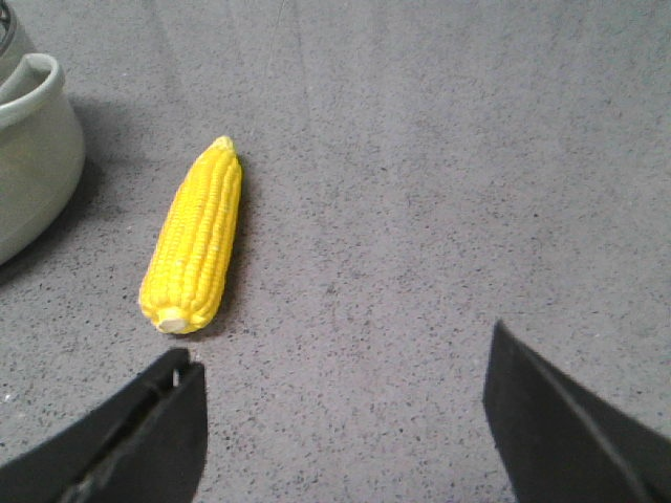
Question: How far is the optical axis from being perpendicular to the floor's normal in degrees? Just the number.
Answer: 50

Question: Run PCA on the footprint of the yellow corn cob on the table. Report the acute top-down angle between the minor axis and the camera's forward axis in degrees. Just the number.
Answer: 87

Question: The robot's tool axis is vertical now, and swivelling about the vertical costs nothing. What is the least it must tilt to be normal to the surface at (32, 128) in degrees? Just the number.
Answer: 84

